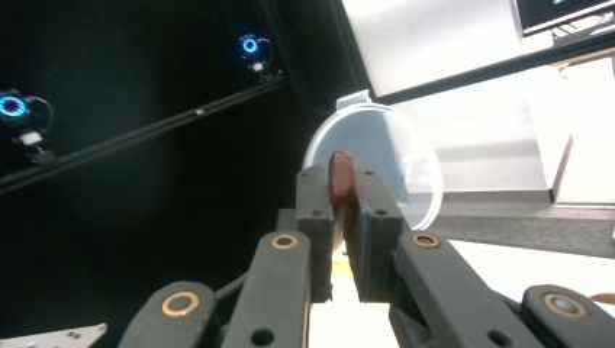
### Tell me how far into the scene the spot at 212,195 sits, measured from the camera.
The z-distance from the camera to the spot at 212,195 is 4.3 ft.

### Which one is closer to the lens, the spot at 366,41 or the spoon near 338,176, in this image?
Measured from the camera, the closer of the spot at 366,41 and the spoon near 338,176 is the spoon near 338,176.

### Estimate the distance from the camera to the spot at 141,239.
From where the picture was taken, the spot at 141,239 is about 3.7 ft away.

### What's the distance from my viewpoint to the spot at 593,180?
The spot at 593,180 sits 5.3 ft from the camera.

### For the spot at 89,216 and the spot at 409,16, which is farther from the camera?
Between the spot at 89,216 and the spot at 409,16, the object deeper in the scene is the spot at 409,16.

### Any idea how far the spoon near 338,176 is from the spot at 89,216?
The actual distance between the spoon near 338,176 and the spot at 89,216 is close to 3.9 ft.

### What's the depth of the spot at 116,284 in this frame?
From the lens, the spot at 116,284 is about 3.6 ft away.

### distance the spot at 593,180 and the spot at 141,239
The straight-line distance between the spot at 593,180 and the spot at 141,239 is 7.1 ft.

